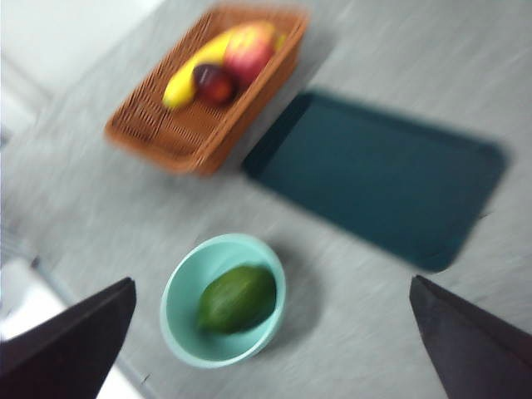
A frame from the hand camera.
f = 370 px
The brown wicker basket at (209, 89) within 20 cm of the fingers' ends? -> no
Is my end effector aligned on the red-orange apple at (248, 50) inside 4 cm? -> no
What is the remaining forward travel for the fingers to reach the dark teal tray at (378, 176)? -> 29.7 cm
